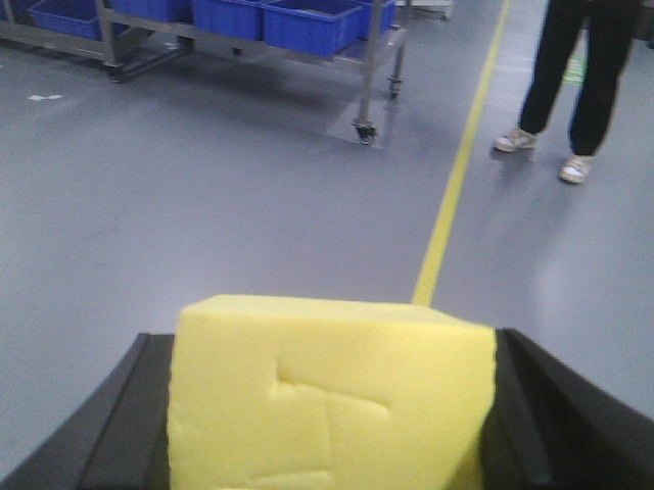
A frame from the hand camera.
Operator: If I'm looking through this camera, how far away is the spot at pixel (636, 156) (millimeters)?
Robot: 2602 mm.
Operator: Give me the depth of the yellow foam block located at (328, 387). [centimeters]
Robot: 8.5 cm.
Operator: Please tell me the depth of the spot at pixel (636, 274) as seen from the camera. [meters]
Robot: 1.799 m.
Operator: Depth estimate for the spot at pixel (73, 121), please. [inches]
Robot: 92.0 in.
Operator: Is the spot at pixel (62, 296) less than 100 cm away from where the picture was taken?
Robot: No.
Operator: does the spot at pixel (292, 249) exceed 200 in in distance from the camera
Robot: No.
